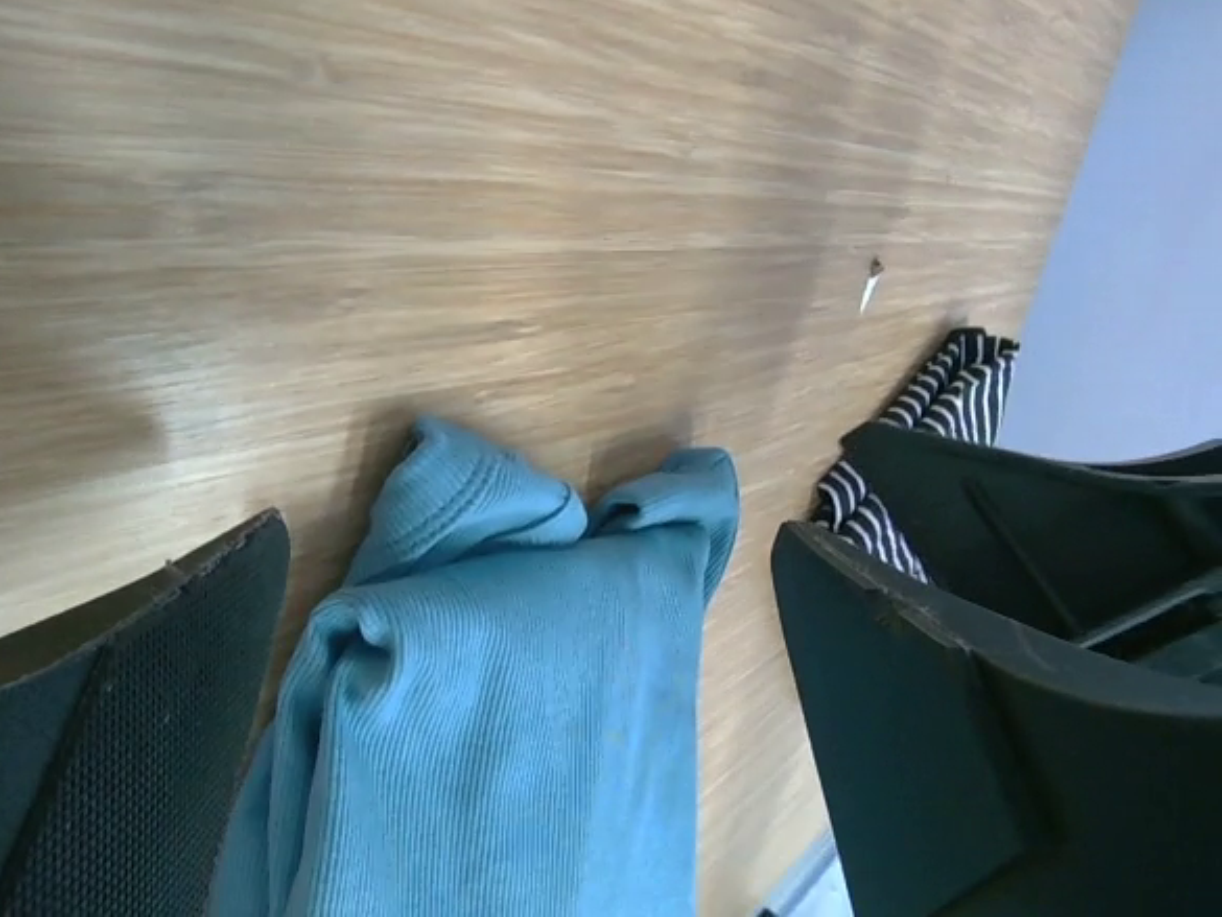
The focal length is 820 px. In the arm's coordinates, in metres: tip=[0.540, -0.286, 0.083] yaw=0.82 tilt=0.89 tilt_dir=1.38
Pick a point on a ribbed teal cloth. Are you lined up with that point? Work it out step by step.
Ribbed teal cloth: pixel (477, 750)
Spot straight below the gripper: (353, 423)
Error right in the image ~ 0.002 m
Error up in the image ~ -0.077 m
Image right, in the arm's axes = (cos(yaw), sin(yaw)) = (cos(0.82), sin(0.82)) = (0.682, 0.731)
Image up, in the arm's axes = (-sin(yaw), cos(yaw)) = (-0.731, 0.682)
Move = error right * image right + error up * image up = 0.002 * (0.682, 0.731) + (-0.077) * (-0.731, 0.682) = (0.058, -0.051) m
Goal = tip + move = (0.540, -0.286) + (0.058, -0.051) = (0.598, -0.337) m
Length of the move = sqrt(0.058**2 + (-0.051)**2) = 0.077 m
Lined up (within 0.02 m)? 0.077 >= 0.02, so no
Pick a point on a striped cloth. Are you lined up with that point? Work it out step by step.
Striped cloth: pixel (955, 395)
Spot straight below the gripper: (353, 423)
Error right in the image ~ 0.350 m
Error up in the image ~ -0.096 m (as if seen from straight overhead; perspective puts the point's pixel above the landing spot)
Image right, in the arm's axes = (cos(yaw), sin(yaw)) = (cos(0.82), sin(0.82)) = (0.682, 0.731)
Image up, in the arm's axes = (-sin(yaw), cos(yaw)) = (-0.731, 0.682)
Move = error right * image right + error up * image up = 0.350 * (0.682, 0.731) + (-0.096) * (-0.731, 0.682) = (0.309, 0.190) m
Goal = tip + move = (0.540, -0.286) + (0.309, 0.190) = (0.849, -0.096) m
Length of the move = sqrt(0.309**2 + 0.190**2) = 0.363 m
Lined up (within 0.02 m)? 0.363 >= 0.02, so no
